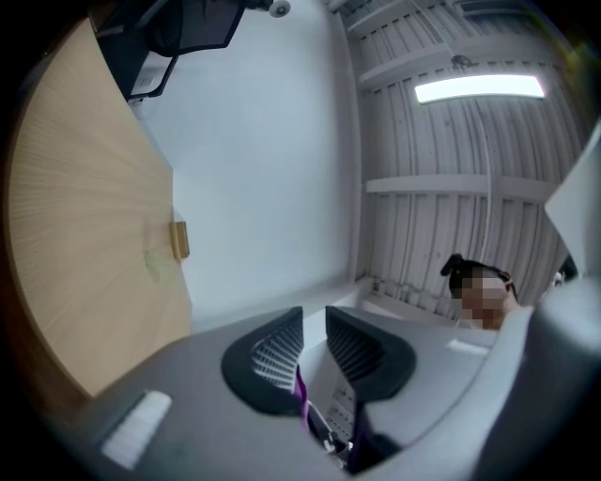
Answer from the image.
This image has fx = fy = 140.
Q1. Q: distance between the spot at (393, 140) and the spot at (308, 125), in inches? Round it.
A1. about 44 inches

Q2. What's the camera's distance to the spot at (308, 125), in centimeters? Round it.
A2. about 118 centimeters

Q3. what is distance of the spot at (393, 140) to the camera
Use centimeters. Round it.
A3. about 141 centimeters

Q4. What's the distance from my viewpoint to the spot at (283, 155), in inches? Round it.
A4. about 43 inches

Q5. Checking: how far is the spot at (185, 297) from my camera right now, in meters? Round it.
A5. about 0.73 meters

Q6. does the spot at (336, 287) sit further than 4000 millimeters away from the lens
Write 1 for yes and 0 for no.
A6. 0

